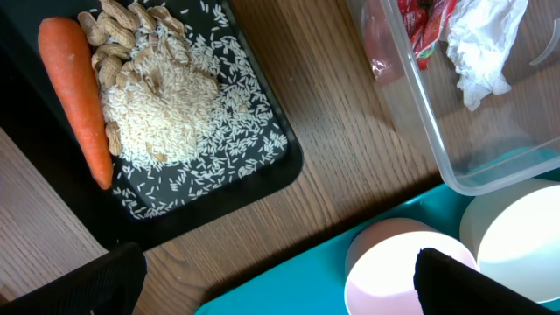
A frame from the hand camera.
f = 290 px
sideways and up-down gripper shift to the carrot @ column 65, row 52 = left: 0.152 m, then up: 0.052 m
the black tray @ column 33, row 122 forward distance from tips along the tool axis = 0.142 m
the carrot @ column 65, row 52 ahead of fingertips along the tool axis = 0.139 m
the black tray @ column 33, row 122 lateral side vs the fingertips = left
